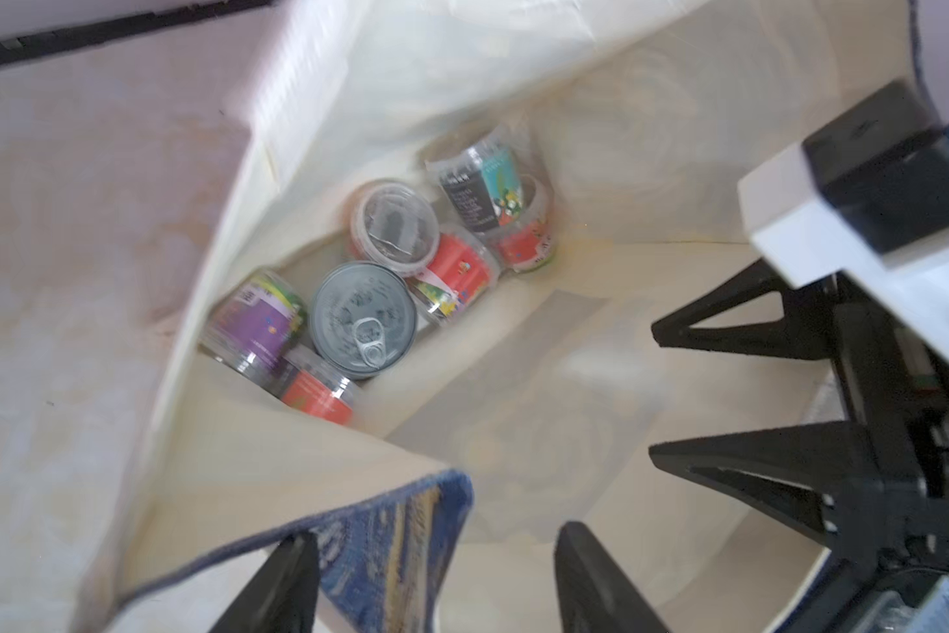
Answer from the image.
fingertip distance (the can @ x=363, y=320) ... 21.5 centimetres.
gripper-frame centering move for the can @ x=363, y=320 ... Left by 4.6 centimetres, down by 5.5 centimetres.
